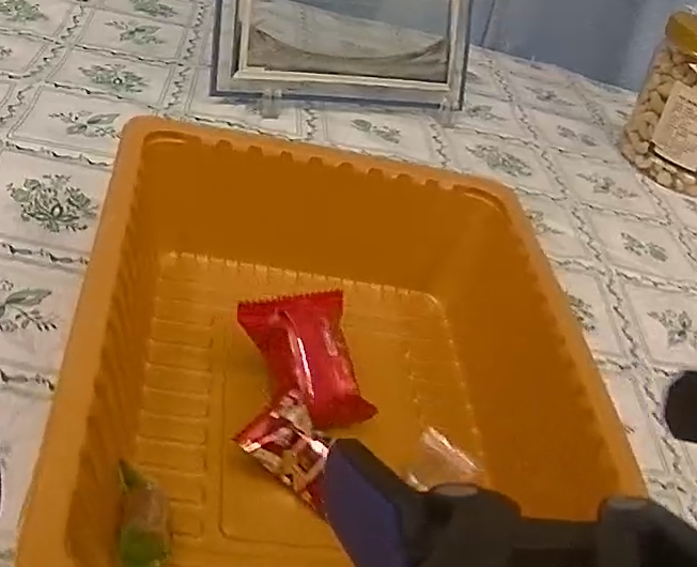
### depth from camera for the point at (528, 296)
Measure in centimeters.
37.1cm

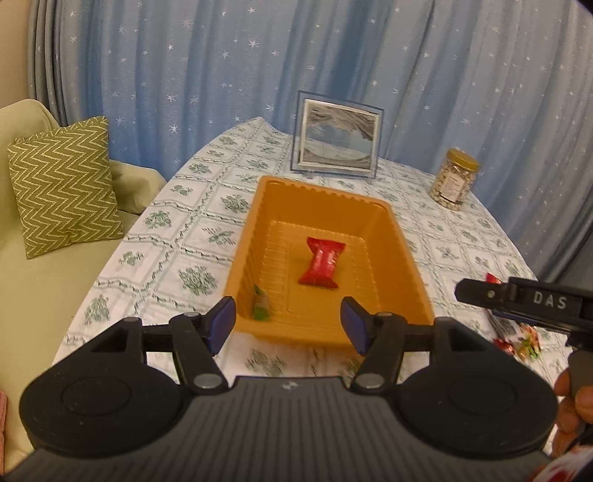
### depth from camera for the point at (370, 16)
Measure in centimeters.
62.0cm

